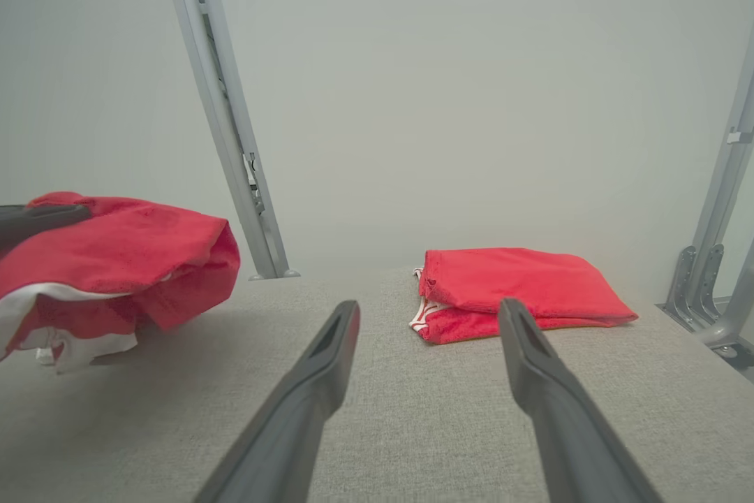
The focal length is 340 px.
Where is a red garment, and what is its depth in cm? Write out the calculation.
Location: (469, 278)
Opposite edges: (421, 297), (613, 291)
Apparent span = √((613 − 421)² + (297 − 291)²) = 192 px
Real span ≈ 19.9 cm
Distance from the camera = focal length × real span ÷ apparent span = 340 × 19.9 ÷ 192 = 35.2 cm
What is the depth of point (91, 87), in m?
0.594
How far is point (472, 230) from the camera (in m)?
0.770
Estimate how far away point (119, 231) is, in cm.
20.9
